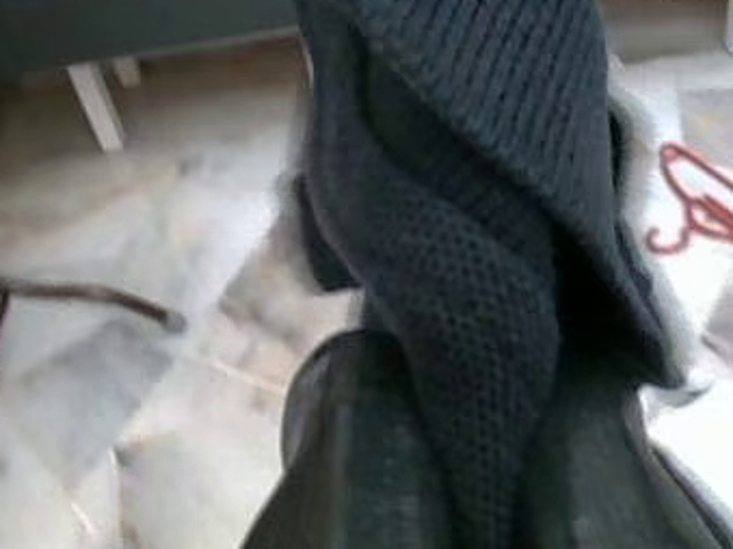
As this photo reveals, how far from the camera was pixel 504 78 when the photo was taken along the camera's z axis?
0.068m

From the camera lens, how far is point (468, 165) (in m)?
0.069

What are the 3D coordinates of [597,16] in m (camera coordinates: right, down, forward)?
(0.020, -0.022, 0.074)

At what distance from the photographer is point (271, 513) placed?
6.5cm

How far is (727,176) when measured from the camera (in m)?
1.241

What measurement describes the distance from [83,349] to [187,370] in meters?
0.164

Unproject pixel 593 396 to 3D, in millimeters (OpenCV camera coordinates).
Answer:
(18, 10, 69)

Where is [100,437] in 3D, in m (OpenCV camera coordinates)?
(-0.319, 0.196, 1.055)

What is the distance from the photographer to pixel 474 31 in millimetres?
68

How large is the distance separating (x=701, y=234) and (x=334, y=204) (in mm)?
1175

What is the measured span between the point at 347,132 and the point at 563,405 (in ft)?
0.093

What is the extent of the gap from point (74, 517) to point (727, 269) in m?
0.842

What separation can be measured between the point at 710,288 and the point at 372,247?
1101 millimetres

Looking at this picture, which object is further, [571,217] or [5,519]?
[5,519]

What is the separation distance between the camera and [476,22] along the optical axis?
6.8 centimetres

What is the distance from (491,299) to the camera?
0.216 feet

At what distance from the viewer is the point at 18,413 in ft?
3.635

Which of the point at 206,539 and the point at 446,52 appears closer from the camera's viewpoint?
the point at 446,52

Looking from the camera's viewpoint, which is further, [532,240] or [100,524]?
[100,524]

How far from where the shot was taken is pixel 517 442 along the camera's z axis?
65mm

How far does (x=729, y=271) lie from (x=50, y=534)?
2.850 ft
